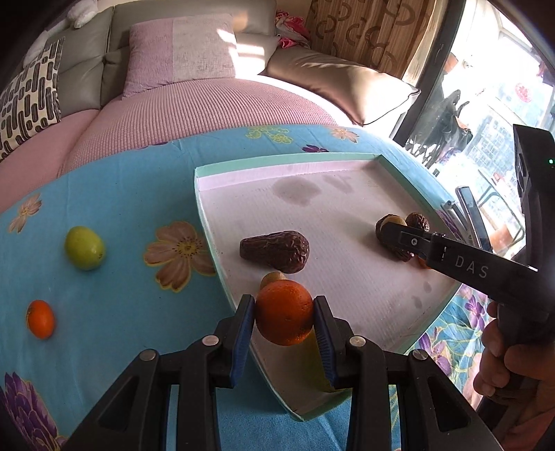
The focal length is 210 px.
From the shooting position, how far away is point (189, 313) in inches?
5.77

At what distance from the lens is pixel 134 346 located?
0.390 ft

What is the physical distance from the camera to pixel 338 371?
0.067 meters

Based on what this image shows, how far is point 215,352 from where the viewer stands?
0.073 metres

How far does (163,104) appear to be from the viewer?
0.345 meters

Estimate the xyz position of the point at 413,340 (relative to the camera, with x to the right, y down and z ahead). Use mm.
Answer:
(111, 80, 140)

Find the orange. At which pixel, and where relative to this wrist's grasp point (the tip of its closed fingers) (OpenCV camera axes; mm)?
(283, 312), offset (2, 1, -22)

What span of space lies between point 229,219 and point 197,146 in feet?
0.497

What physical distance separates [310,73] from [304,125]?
429 mm

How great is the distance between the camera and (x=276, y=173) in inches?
9.80

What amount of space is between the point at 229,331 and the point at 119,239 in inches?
6.49

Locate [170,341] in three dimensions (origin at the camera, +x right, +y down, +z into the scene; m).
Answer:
(-0.081, 0.071, 0.130)

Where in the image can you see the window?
(500,115)

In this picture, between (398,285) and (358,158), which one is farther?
(358,158)

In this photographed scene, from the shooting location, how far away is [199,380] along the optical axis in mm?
57

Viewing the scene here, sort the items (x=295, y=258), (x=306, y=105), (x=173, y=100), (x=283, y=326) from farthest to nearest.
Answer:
(x=306, y=105)
(x=173, y=100)
(x=295, y=258)
(x=283, y=326)

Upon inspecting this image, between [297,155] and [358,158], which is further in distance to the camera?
[358,158]

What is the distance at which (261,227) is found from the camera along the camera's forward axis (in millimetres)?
205

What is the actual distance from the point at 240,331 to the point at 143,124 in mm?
422
